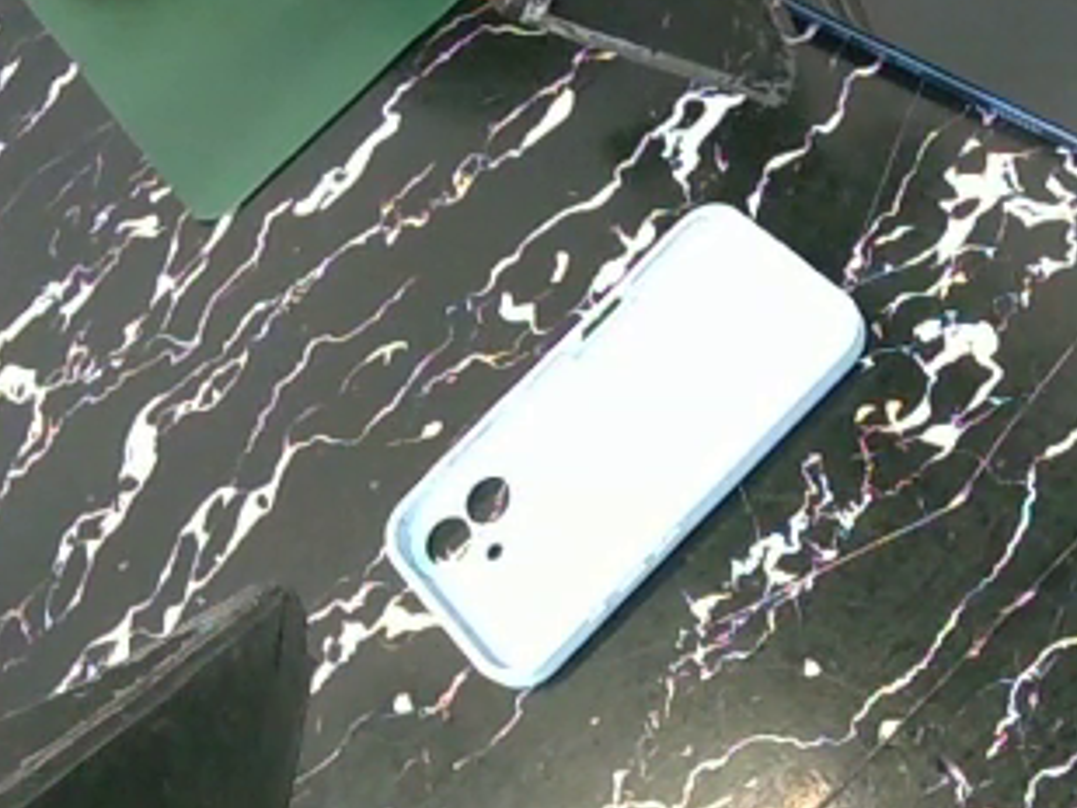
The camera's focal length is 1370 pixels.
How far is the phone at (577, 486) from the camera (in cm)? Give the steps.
Actual size ≈ 15.2 cm
Opposite edges: (441, 622), (801, 263)
Apparent size = √((801 − 441)² + (622 − 263)²) = 508 px
Depth = focal length × actual size / apparent size = 1370 × 15.2 / 508 = 41.0 cm
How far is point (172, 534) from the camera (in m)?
0.466
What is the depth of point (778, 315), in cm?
41.0
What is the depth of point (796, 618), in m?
0.373
